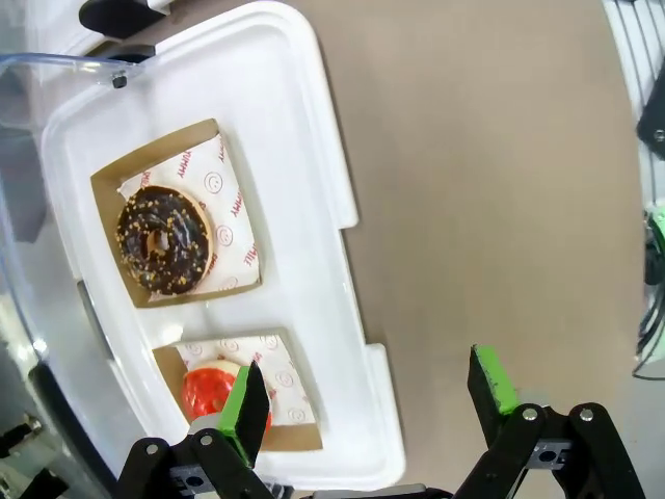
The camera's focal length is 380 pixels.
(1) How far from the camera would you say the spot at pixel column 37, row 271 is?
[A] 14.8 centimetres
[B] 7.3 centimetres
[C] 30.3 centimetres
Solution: C
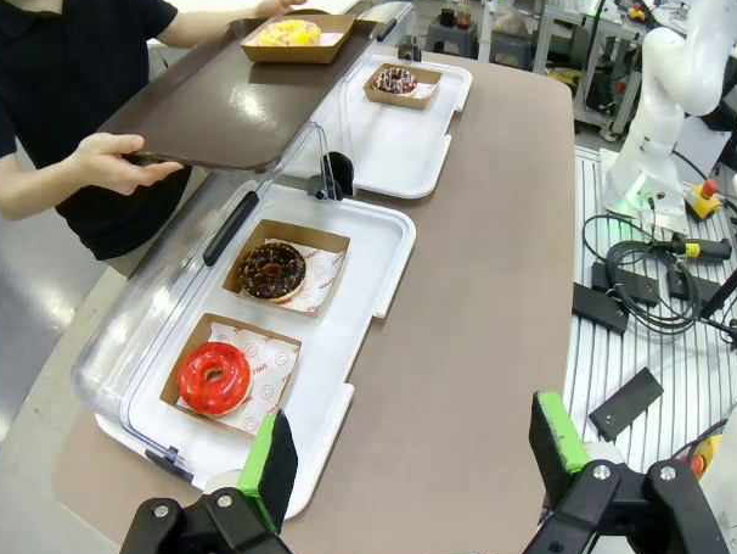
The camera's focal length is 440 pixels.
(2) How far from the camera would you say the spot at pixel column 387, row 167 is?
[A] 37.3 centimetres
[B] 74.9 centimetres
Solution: B
